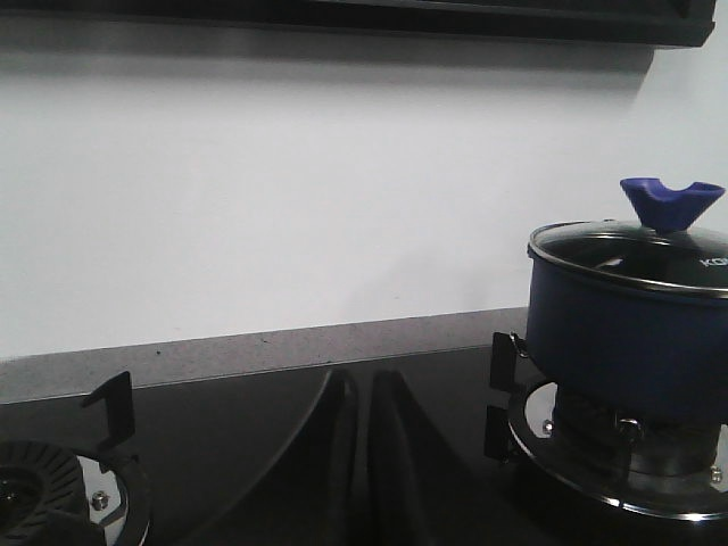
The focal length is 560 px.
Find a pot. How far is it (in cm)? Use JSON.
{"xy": [630, 329], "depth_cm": 32.2}
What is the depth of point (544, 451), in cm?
39.5
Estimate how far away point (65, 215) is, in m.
0.505
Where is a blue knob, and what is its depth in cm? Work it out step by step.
Location: (671, 201)
Opposite edges: (668, 234), (672, 188)
Apparent size = √((672 - 668)² + (234 - 188)²) = 46 px
Actual size ≈ 3.1 cm
Depth = focal length × actual size / apparent size = 560 × 3.1 / 46 = 37.7 cm
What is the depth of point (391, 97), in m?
0.569
